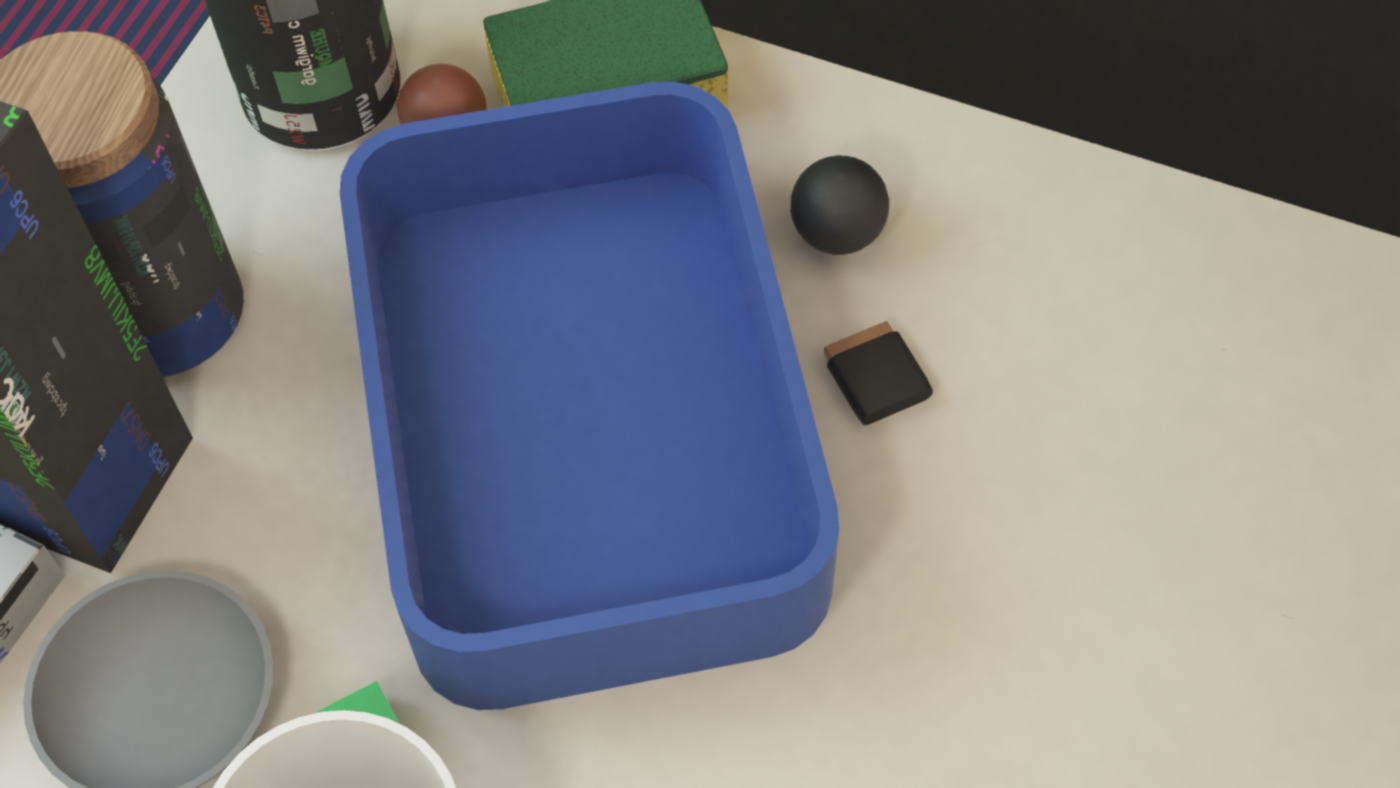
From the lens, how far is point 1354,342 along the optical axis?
2.660ft

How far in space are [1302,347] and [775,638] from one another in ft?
0.873

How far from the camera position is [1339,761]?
2.356 feet

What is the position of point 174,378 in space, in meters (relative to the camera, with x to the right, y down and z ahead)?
(-0.223, -0.007, 0.811)

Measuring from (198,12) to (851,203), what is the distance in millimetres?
1182

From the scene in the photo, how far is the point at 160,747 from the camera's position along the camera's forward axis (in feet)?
2.374

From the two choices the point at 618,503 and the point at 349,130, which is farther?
the point at 349,130

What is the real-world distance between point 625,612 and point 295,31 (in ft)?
0.953

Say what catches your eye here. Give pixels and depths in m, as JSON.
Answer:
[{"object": "ball", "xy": [839, 204], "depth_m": 0.803}, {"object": "jar", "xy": [132, 188], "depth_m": 0.704}]

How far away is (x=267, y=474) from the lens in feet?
2.581

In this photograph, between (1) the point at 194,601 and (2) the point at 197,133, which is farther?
(2) the point at 197,133

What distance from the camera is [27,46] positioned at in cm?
71.1

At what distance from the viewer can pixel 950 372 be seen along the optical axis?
806 mm

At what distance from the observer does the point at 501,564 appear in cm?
76.1

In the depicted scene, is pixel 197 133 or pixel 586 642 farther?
pixel 197 133

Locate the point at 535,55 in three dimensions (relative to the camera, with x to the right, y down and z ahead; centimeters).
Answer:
(-7.3, -15.0, 84.7)

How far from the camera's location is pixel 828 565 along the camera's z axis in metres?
0.705

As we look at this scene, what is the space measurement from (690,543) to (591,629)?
89 millimetres
